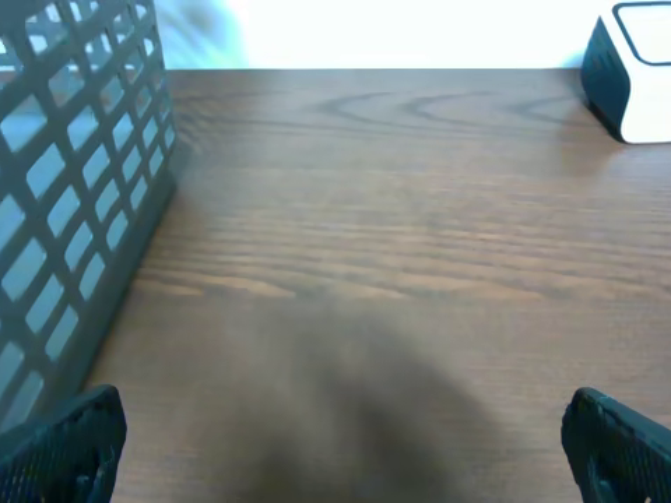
- the surface at (345, 41) rearward offset from the surface at (611, 324) (cm): 25
- the surface at (389, 70) rearward offset from the surface at (624, 280) (cm): 24
- the surface at (485, 263) rearward offset from the surface at (129, 30) (cm): 4
